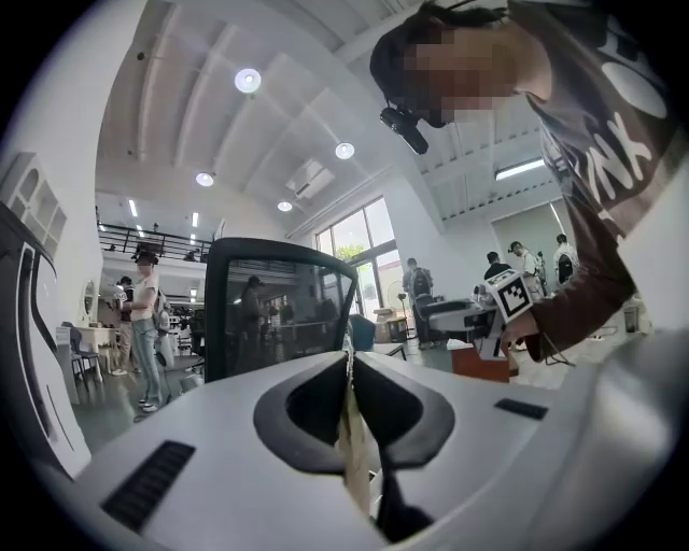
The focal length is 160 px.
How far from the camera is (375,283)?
5.165 m

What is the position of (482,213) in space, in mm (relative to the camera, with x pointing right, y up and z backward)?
(3224, 1440, -3040)

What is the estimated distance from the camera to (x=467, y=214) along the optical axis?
10.732 feet

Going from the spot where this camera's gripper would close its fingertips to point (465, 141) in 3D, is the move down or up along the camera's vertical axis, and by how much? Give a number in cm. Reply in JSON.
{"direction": "up", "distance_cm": 178.2}

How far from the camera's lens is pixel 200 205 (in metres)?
4.648

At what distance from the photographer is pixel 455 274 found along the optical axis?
3.411m

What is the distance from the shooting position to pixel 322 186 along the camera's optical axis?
5408mm

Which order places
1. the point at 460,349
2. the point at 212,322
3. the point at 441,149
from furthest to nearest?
1. the point at 441,149
2. the point at 460,349
3. the point at 212,322

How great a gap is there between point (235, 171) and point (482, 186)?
23.928ft

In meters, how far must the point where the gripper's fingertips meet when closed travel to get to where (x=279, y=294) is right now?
0.287

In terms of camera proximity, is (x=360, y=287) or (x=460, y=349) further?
(x=360, y=287)

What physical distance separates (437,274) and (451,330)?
400.0cm

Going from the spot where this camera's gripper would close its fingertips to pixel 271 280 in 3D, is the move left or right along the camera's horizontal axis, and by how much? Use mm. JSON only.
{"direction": "left", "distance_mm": 167}

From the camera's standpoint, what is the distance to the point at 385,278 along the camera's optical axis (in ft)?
16.260

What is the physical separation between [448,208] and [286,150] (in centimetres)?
496.5

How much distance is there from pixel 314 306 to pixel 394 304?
4.388 m

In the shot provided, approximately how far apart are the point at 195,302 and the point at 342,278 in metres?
6.932

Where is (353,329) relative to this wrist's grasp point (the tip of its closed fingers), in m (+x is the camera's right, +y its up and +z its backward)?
(0.070, -0.539, -1.566)

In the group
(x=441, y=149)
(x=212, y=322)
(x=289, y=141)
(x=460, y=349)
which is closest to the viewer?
(x=212, y=322)

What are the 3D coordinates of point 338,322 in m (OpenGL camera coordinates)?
(-0.026, -0.165, -0.545)

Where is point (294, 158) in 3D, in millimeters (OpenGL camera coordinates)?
(-1728, 3869, -4615)

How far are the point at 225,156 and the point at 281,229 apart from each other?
378.2 cm

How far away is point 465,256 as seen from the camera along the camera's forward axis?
10.836 feet

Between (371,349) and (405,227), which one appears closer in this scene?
(371,349)

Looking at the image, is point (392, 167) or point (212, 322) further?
point (392, 167)

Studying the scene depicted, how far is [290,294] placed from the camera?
1.212 feet

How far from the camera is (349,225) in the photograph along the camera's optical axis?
6.063m
